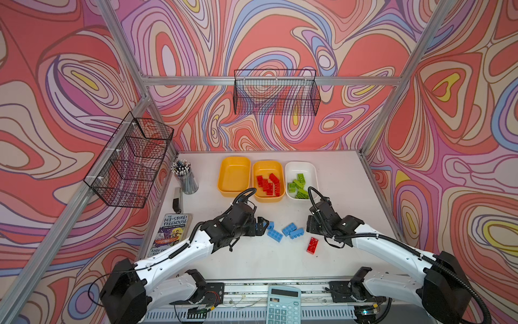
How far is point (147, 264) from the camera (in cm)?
43.5
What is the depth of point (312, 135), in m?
1.201
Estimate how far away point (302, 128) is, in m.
1.173
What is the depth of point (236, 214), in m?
0.605
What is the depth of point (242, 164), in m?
1.112
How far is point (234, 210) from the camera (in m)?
0.613
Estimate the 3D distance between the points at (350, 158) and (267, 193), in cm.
62.0
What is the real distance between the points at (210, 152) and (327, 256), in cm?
90.0
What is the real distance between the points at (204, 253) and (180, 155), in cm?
86.0
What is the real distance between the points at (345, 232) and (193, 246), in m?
0.425
